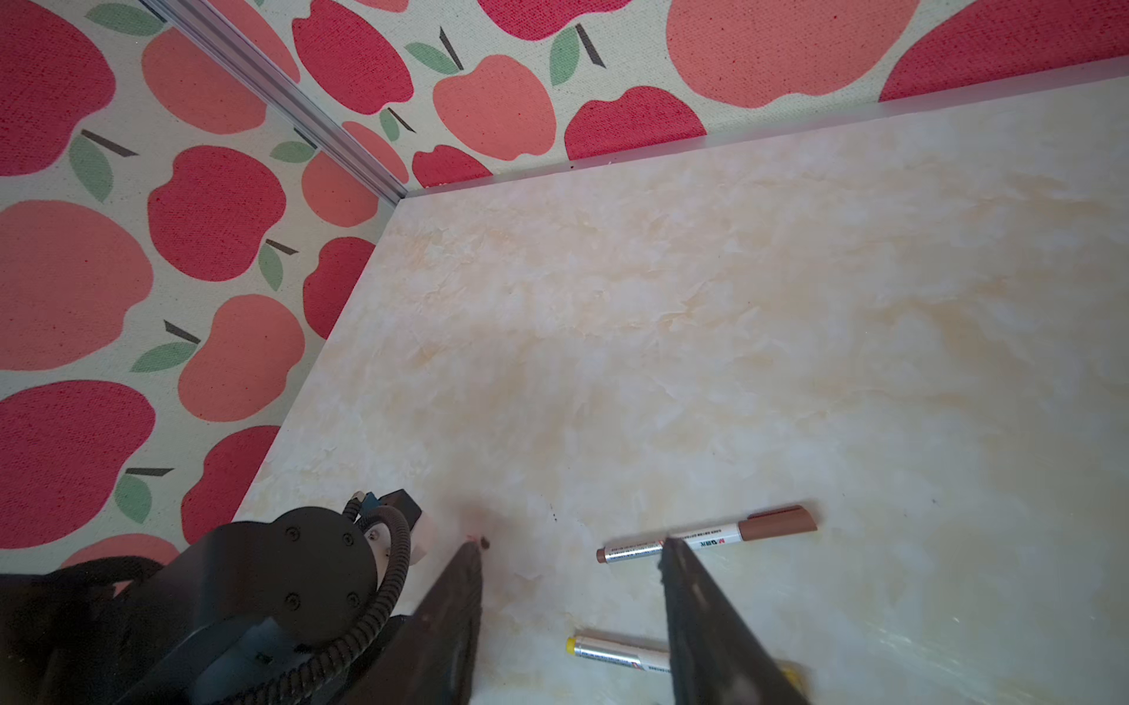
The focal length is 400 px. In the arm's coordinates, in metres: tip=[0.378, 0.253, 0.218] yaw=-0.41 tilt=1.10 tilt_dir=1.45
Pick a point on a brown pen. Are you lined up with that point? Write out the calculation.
Brown pen: at (709, 536)
Spot straight below the gripper: (729, 580)
Offset right in the picture ~ -0.006 m
Offset up in the picture ~ 0.024 m
Picture right, in the arm's axes = (cos(yaw), sin(yaw)) = (cos(-0.41), sin(-0.41)) = (0.917, -0.399)
Picture up, in the arm's axes = (-sin(yaw), cos(yaw)) = (0.399, 0.917)
Move = offset right * picture right + offset up * picture up = -0.006 * (0.917, -0.399) + 0.024 * (0.399, 0.917) = (0.004, 0.024) m
Target = tip + move = (0.378, 0.253) + (0.004, 0.024) = (0.382, 0.277) m
Distance to move = sqrt(0.004**2 + 0.024**2) = 0.024 m
Lined up (within 0.02 m)? 0.024 >= 0.02, so no
